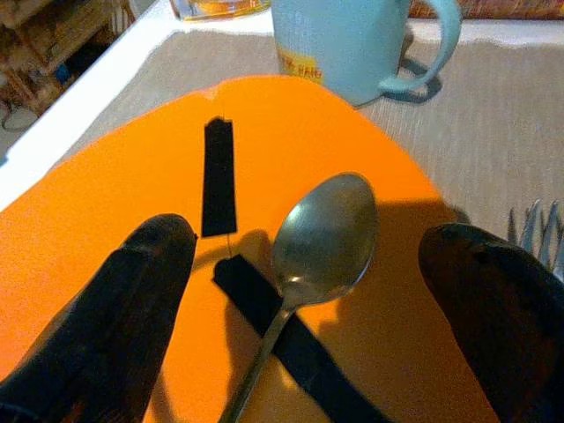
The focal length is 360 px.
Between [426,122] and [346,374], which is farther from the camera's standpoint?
[426,122]

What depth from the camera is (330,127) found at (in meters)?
0.182

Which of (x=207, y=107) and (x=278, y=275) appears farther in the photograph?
(x=207, y=107)

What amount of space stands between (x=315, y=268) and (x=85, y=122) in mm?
195

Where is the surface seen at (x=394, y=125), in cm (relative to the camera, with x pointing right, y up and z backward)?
(6.1, 4.4, -19.4)

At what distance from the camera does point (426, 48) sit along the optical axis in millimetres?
234

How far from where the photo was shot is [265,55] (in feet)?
0.852

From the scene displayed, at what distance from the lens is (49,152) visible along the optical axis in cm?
22.6

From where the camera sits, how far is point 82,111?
0.822 ft

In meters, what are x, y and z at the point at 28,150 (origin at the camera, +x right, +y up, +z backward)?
(-0.163, 0.036, -0.231)

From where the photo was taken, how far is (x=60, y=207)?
0.179 meters

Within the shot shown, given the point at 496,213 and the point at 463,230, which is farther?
the point at 496,213

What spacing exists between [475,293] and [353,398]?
6.0cm

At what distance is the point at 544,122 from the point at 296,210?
0.457 ft

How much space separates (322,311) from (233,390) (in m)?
0.041

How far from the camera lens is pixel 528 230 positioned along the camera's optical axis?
14.6 cm

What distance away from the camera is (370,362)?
12.0 cm

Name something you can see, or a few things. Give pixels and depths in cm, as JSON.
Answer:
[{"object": "spoon", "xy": [322, 234], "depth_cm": 14.2}]
